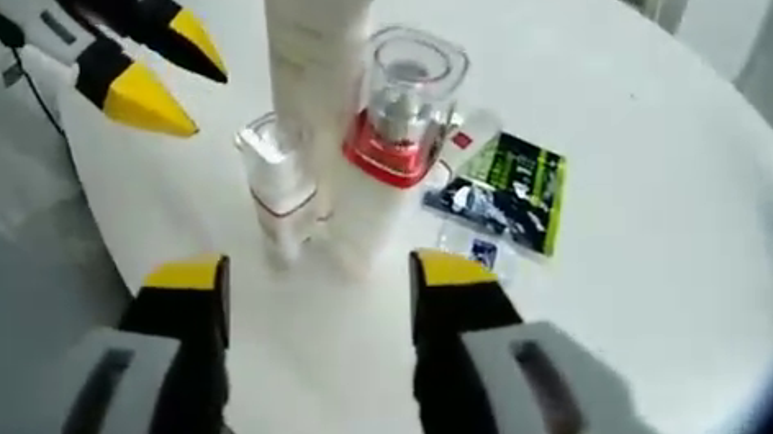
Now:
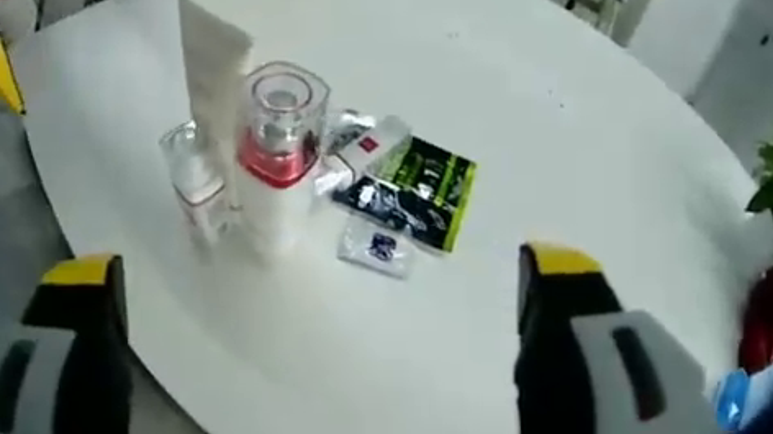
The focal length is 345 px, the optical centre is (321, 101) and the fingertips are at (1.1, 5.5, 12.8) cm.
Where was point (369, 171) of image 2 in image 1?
[462, 170]
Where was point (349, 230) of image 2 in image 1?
[444, 237]
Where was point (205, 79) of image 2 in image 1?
[301, 53]
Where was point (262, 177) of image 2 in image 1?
[377, 173]
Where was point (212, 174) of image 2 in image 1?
[302, 176]
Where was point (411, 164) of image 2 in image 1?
[503, 162]
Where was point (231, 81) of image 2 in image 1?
[339, 51]
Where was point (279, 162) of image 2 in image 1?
[400, 153]
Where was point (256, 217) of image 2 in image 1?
[354, 225]
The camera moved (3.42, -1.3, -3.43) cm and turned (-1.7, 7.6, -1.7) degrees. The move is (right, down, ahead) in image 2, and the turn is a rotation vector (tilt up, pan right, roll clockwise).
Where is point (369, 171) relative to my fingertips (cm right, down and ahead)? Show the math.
Same point in image 1: (462, 170)
Lens distortion: too large to triangulate
Depth ≈ 32.2 cm
Right of the camera = (x − centre x) × depth ÷ focal length = (369 − 321) × 32.2 ÷ 345 = 4.5 cm
Down from the camera = (y − centre y) × depth ÷ focal length = (171 − 101) × 32.2 ÷ 345 = 6.5 cm
From the fingertips = (right, down, depth) − fingertips = (4.5, 6.5, 32.2) − (1.1, 5.5, 12.8) = (3.4, 1.0, 19.4) cm
Would the fingertips close on that exact spot? no
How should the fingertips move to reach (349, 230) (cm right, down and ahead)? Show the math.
Same point in image 1: (444, 237)
Lens distortion: too large to triangulate
Depth ≈ 27.9 cm
Right of the camera ≈ 2.4 cm
Down from the camera ≈ 10.9 cm
From the fingertips = (right, down, depth) − fingertips = (2.4, 10.9, 27.9) − (1.1, 5.5, 12.8) = (1.3, 5.4, 15.1) cm
Would the fingertips close on that exact spot? no
